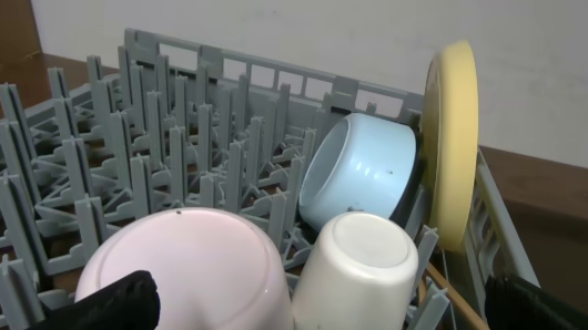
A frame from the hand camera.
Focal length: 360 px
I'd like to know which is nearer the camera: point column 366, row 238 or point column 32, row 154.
point column 366, row 238
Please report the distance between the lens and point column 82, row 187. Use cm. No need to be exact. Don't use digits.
twenty-nine centimetres
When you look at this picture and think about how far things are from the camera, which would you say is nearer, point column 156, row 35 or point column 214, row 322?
point column 214, row 322
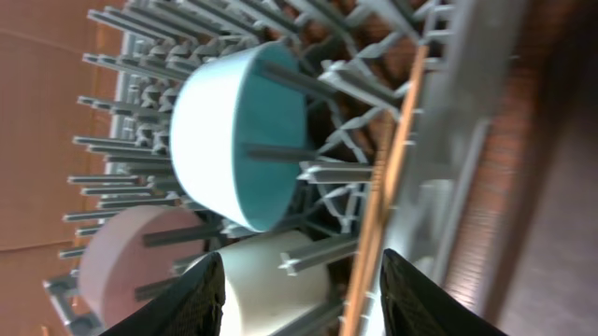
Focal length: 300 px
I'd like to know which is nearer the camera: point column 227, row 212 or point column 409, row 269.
point column 409, row 269
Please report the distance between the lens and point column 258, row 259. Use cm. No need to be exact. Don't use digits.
nineteen centimetres
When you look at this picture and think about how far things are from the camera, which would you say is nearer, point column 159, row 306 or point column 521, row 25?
point column 159, row 306
